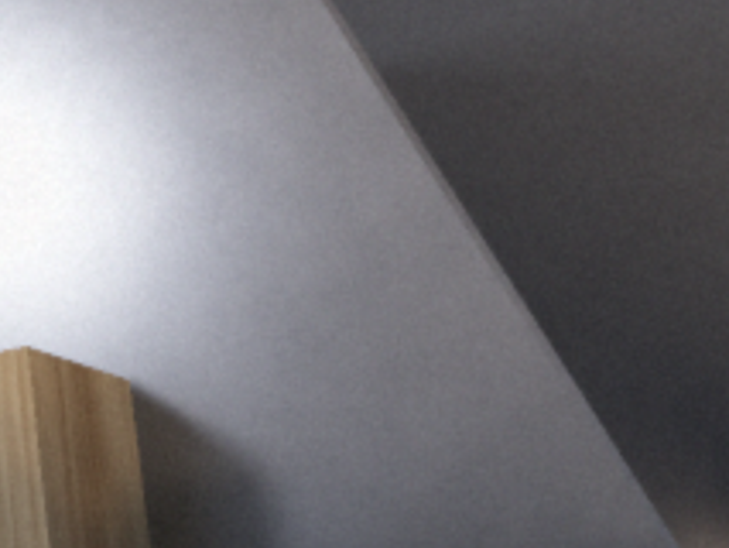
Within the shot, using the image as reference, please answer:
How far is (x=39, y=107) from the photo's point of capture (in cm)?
27.8

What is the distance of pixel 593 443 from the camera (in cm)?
24.6

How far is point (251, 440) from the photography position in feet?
0.841

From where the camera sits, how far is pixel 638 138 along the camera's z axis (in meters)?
1.218

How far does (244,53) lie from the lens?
27.3cm

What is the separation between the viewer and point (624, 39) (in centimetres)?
123.9
